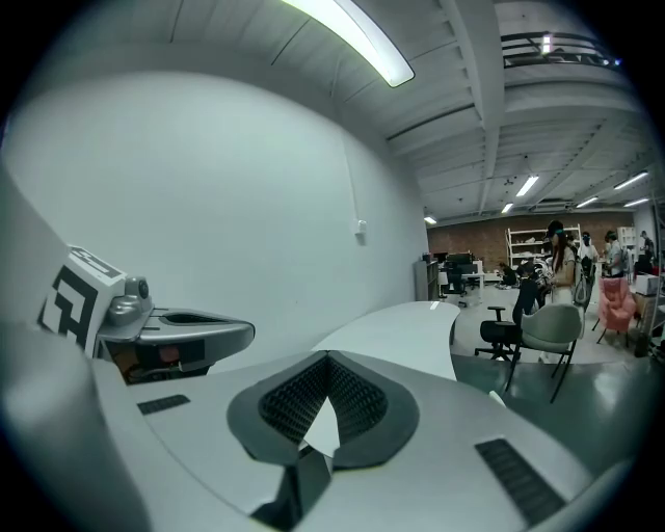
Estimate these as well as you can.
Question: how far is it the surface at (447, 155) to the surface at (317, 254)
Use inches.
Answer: Approximately 102.3 inches.

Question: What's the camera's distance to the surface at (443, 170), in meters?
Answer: Approximately 2.115 meters.

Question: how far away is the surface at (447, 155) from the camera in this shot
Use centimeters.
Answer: Approximately 170.2 centimeters.

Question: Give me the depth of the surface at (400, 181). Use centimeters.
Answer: Approximately 162.1 centimeters.

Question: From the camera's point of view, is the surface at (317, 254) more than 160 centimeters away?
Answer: No.

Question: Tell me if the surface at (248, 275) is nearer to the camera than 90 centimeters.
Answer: Yes.

